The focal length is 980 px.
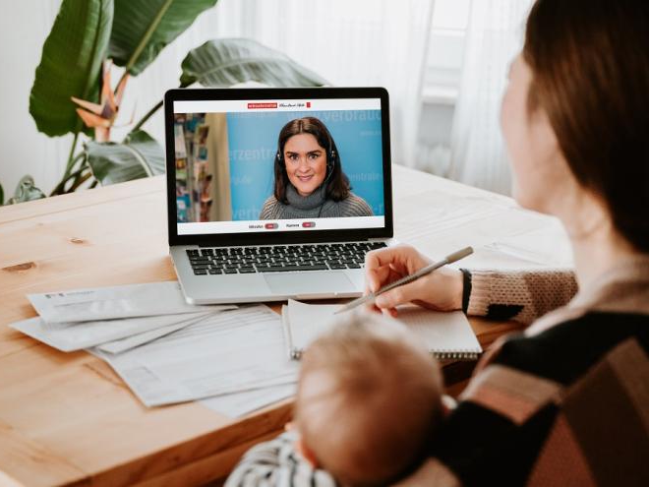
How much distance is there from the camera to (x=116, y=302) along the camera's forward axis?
51.1 inches

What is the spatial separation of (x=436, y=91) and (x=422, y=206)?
1321 mm

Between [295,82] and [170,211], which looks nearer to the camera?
[170,211]

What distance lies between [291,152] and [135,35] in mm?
1149

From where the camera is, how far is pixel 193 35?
10.8ft

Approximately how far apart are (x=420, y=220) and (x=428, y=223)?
2 centimetres

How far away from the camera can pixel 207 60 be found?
93.2 inches

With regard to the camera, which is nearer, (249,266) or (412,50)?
(249,266)

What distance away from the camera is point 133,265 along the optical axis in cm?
145

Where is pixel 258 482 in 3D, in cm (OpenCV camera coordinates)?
(-6, 22, 90)

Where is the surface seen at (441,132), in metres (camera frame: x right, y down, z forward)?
(0.36, -0.34, 3.03)

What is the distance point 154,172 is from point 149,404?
112cm

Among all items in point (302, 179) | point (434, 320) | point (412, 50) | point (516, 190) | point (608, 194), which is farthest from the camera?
point (412, 50)

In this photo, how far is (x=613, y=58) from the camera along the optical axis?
0.80m

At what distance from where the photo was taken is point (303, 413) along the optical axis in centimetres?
80

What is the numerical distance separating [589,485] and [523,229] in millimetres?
941

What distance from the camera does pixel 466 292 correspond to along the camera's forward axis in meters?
1.31

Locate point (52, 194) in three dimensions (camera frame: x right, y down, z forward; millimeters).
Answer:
(-722, -131, 2613)

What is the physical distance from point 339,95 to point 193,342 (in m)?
0.52

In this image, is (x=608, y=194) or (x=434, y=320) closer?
(x=608, y=194)

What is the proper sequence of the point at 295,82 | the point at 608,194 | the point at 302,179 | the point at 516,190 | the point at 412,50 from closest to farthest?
1. the point at 608,194
2. the point at 516,190
3. the point at 302,179
4. the point at 295,82
5. the point at 412,50

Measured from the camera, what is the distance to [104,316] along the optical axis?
1249mm

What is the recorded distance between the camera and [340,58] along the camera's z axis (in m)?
3.04
